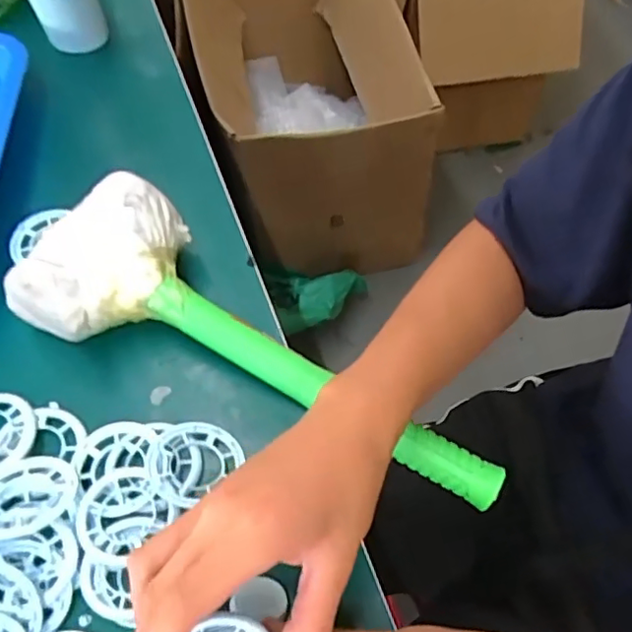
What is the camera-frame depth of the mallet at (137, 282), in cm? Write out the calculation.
Opposite edges: (32, 244), (505, 480)
True size parallel to the image plane ~ 33.4 cm
Size in the image = sqrt((505 - 32)**2 + (480 - 244)**2) = 529 px
Focal length ~ 580 px
Depth = focal length * true size / size in the image = 580 * 33.4 / 529 = 36.6 cm
